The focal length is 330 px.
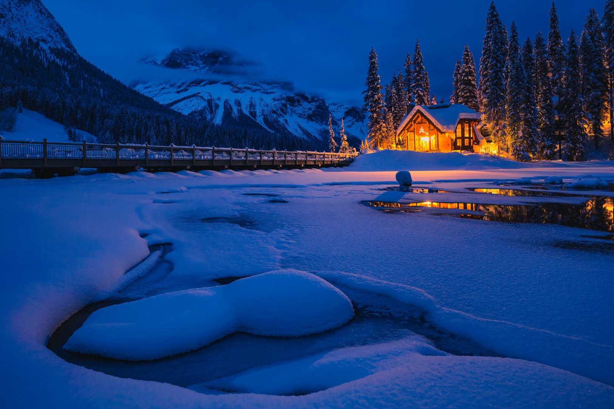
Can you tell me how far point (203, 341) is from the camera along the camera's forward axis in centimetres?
275

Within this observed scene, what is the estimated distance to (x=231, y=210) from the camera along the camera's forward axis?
9.09m

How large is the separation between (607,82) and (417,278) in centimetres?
5261

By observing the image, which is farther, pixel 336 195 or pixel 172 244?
pixel 336 195

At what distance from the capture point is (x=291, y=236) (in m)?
6.05

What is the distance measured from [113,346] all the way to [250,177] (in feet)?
66.4

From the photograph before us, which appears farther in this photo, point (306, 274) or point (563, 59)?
point (563, 59)

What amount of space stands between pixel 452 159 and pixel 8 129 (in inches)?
3873

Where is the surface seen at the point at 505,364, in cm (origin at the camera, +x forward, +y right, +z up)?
(196, 120, -97)

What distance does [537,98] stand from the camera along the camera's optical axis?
39066 millimetres

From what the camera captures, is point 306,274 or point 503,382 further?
point 306,274

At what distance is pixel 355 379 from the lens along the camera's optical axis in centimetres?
201

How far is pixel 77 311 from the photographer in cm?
338

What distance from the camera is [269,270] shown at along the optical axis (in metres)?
4.23

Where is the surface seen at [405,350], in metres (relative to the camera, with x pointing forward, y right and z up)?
(2.34, 0.70, -1.04)

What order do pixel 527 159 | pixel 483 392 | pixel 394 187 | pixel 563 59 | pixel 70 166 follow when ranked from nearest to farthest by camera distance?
pixel 483 392
pixel 394 187
pixel 70 166
pixel 527 159
pixel 563 59

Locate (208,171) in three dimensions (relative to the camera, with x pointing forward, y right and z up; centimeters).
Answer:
(2316, -655, 224)

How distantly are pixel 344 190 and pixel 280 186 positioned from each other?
3743 mm

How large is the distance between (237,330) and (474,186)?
15.0 meters

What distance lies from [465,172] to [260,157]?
1693 centimetres

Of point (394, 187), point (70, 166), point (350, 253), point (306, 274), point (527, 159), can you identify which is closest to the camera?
point (306, 274)

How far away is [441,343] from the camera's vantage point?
7.96 feet

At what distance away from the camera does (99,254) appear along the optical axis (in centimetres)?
453
